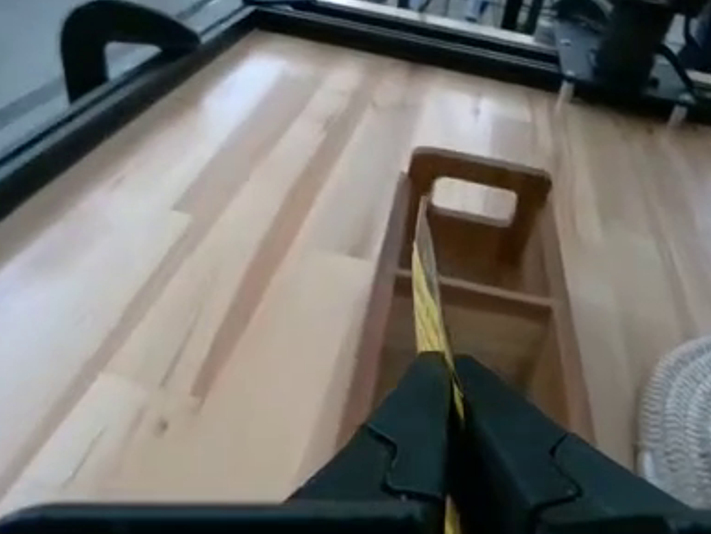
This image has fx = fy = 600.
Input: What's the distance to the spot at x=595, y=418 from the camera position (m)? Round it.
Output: about 0.25 m
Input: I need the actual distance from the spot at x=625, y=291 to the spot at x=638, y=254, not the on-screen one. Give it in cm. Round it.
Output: about 5 cm
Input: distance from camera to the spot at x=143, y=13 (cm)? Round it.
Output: about 47 cm
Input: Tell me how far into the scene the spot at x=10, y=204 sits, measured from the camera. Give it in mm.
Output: about 329 mm
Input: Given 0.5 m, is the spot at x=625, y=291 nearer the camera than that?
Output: yes
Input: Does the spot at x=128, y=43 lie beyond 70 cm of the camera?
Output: no
